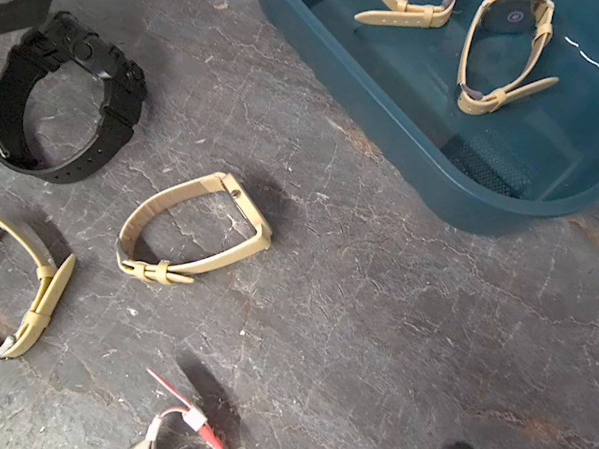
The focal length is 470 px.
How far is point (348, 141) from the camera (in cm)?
27.3
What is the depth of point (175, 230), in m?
0.254
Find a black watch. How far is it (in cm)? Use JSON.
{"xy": [60, 43], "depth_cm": 24.0}
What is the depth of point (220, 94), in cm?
28.4
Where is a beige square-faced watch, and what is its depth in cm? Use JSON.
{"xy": [171, 274], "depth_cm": 22.8}
